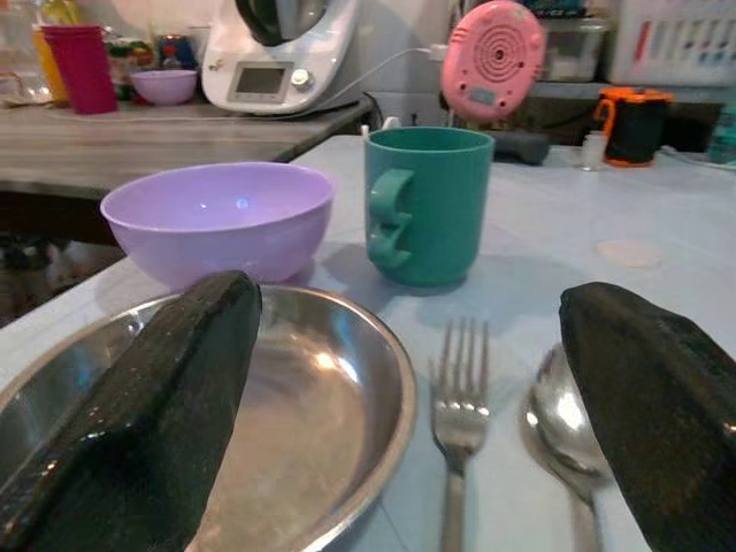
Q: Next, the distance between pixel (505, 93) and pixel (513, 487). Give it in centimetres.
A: Estimated: 57.1 cm.
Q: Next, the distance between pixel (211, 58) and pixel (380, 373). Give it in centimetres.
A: Estimated: 85.2 cm.
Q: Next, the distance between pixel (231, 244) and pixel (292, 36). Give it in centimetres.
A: Estimated: 71.6 cm.
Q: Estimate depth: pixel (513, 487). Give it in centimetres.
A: Approximately 17.3 cm.
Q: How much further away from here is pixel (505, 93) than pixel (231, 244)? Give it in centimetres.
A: Roughly 38.7 cm farther from the camera.
